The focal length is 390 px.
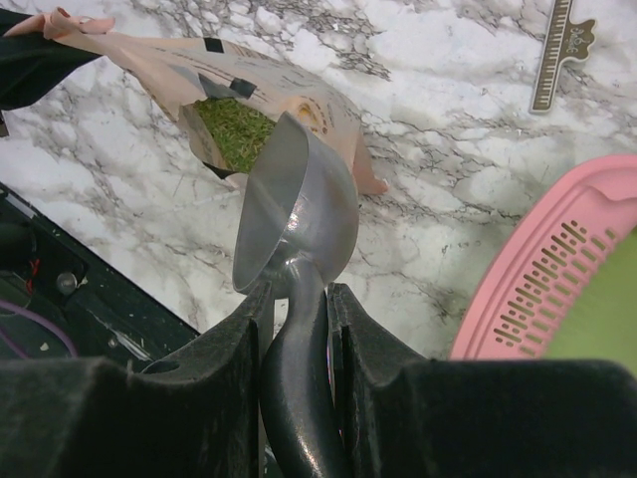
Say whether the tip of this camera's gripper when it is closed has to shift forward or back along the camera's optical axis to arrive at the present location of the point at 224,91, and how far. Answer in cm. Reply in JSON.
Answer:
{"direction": "forward", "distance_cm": 8.8}

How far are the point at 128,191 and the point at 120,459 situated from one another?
20.55 inches

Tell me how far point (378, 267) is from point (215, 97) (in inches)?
10.73

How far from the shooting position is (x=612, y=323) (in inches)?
15.74

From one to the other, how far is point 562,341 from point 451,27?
36.0 cm

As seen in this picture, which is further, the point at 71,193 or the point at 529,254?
the point at 71,193

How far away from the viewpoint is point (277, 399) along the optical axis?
0.333ft

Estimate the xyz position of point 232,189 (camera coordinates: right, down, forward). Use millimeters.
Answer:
(-107, -62, 476)

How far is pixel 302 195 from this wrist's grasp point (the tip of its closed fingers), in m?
0.037

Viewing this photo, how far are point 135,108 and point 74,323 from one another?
29.2cm

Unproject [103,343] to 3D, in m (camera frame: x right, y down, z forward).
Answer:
(-0.281, 0.132, 0.503)

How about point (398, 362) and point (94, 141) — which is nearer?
point (398, 362)

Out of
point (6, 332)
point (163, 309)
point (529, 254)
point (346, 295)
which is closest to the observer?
point (346, 295)

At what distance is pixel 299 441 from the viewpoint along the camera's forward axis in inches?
3.67

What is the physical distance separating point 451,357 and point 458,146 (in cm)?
22.4

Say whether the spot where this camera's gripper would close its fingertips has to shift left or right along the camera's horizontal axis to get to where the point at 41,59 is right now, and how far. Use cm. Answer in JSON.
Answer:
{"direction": "left", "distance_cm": 16.4}

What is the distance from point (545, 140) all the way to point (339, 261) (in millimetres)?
357

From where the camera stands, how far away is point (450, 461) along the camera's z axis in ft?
0.102

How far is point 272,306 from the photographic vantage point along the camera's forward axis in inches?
5.04

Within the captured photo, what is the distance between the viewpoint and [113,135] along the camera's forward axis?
50.4 centimetres

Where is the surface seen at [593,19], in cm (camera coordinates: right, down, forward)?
(27.4, -22.2, 38.9)

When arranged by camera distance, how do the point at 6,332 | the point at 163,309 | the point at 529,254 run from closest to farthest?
1. the point at 529,254
2. the point at 163,309
3. the point at 6,332

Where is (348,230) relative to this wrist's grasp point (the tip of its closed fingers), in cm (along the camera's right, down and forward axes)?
(1.9, -2.3, 2.0)

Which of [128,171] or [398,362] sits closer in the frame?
[398,362]

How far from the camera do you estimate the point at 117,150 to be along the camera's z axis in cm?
50.3

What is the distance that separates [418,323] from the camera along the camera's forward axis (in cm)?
43.8

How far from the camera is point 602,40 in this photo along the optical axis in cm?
40.5
